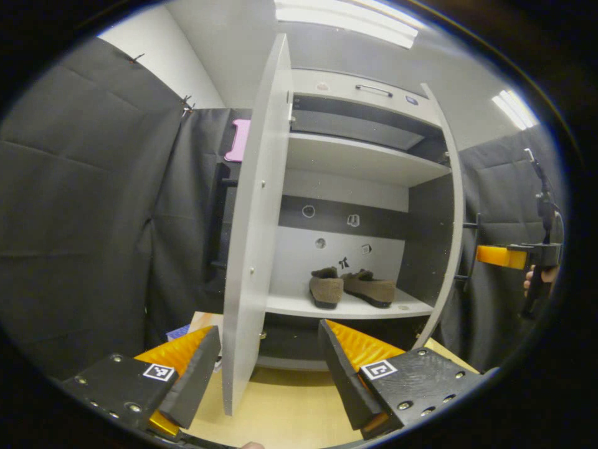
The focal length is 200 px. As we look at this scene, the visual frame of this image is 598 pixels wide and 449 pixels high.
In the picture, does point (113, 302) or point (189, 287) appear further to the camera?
point (189, 287)

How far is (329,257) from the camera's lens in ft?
2.24

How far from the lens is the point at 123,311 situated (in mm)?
633

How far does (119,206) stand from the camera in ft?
2.17

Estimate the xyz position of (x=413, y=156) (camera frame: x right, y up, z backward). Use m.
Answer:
(0.321, 0.202, -0.446)

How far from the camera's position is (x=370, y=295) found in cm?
50.7

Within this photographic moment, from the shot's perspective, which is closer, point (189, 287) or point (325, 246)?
point (325, 246)

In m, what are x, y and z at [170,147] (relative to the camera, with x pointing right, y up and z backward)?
(-0.763, 0.551, -0.951)

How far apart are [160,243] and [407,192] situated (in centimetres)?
125.1

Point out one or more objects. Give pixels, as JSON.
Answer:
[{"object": "wooden floor", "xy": [287, 405]}]

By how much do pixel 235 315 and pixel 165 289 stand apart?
3.537ft

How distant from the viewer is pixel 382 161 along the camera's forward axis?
500mm

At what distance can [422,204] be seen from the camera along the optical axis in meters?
0.60

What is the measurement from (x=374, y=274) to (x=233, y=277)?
0.64 m

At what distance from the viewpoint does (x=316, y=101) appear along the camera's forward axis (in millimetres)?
471

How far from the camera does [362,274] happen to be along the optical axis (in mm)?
584

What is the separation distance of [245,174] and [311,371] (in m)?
0.56

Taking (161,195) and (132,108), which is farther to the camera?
(161,195)
